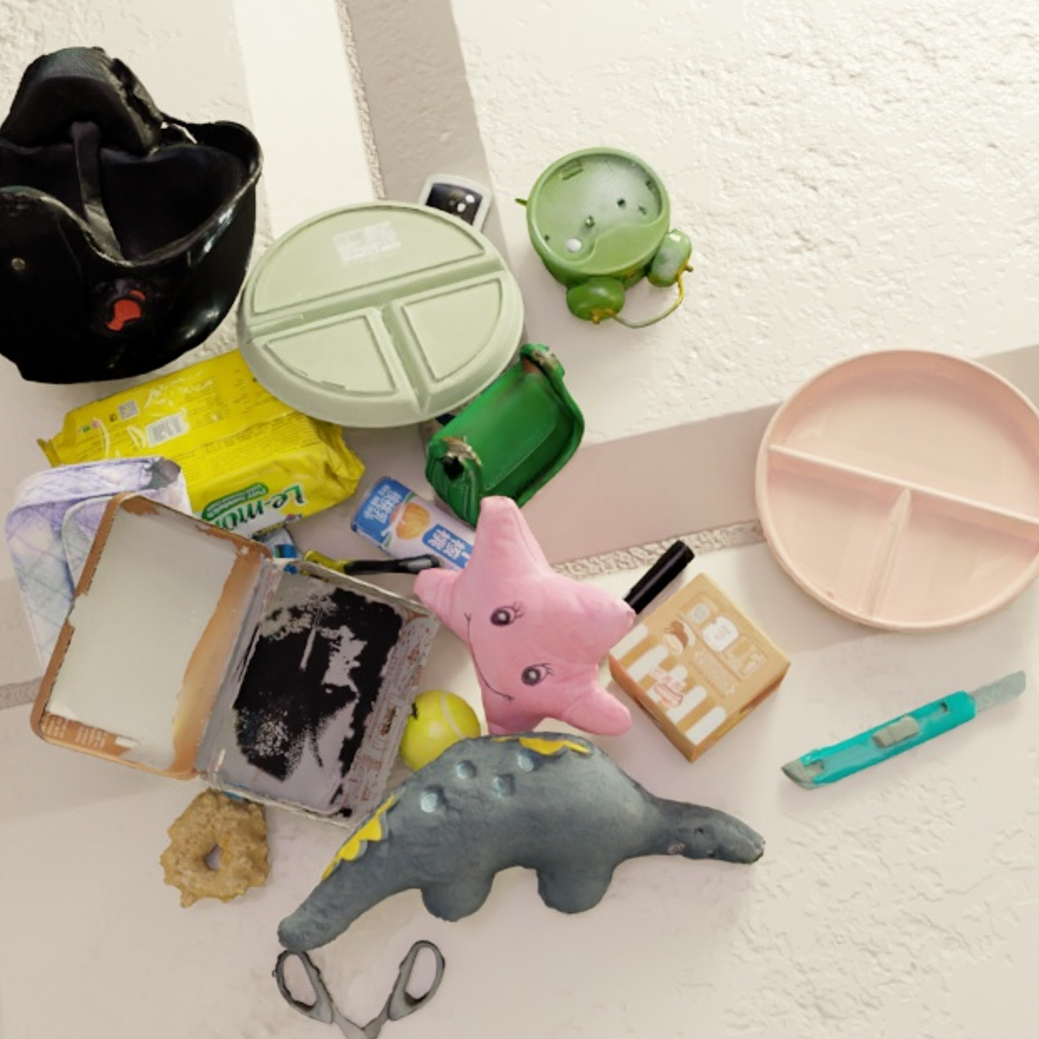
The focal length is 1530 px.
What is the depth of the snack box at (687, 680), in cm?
112.7
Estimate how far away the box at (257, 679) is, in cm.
109.3
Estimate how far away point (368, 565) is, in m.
1.17
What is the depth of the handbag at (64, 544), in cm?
114.5
